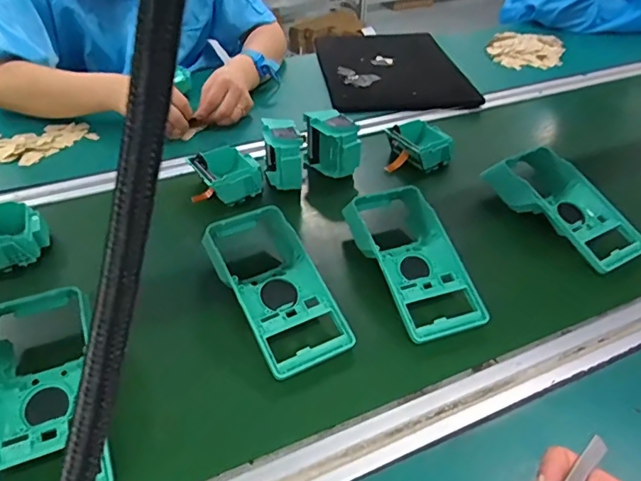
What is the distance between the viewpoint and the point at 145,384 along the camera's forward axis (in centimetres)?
41.5

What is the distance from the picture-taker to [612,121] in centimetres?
93.7

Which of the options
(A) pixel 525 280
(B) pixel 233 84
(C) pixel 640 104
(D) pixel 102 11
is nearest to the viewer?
(A) pixel 525 280

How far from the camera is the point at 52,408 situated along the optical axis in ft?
1.258

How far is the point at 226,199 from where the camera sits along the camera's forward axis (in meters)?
0.597

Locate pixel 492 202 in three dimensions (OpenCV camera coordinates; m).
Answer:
(0.216, -0.047, 0.620)

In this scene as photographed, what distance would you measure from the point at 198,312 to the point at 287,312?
0.279ft

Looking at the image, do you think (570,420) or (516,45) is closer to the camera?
(570,420)

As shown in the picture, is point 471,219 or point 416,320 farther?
point 471,219

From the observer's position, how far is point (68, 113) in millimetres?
737

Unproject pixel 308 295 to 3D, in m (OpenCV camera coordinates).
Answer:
(-0.012, 0.053, 0.478)

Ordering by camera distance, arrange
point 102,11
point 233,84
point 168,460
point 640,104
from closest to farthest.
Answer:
point 168,460 < point 233,84 < point 102,11 < point 640,104

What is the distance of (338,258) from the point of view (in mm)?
549

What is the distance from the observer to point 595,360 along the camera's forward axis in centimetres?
43.5

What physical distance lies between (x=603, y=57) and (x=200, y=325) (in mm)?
1249

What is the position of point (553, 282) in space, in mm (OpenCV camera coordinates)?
(287, 52, 607)

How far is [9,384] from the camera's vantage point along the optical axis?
0.401 m

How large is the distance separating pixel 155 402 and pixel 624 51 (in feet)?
4.463

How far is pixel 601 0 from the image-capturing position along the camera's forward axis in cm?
114.9

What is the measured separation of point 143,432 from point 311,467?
13.7cm

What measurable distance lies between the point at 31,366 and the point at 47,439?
99 mm

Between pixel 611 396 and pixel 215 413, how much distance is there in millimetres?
327

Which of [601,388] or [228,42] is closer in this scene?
[601,388]
